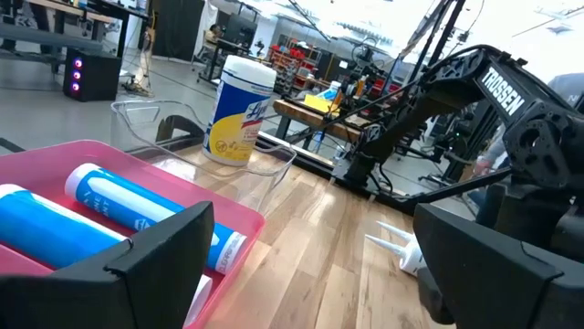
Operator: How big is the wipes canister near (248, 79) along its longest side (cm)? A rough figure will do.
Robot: 23 centimeters
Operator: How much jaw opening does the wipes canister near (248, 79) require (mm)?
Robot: 104 millimeters
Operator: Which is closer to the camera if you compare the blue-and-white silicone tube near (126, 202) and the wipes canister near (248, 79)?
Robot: the blue-and-white silicone tube
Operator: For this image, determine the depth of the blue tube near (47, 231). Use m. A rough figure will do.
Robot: 0.25 meters
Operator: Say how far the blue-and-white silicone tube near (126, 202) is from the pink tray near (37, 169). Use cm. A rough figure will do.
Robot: 10 centimeters
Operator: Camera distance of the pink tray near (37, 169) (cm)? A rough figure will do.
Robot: 32 centimeters
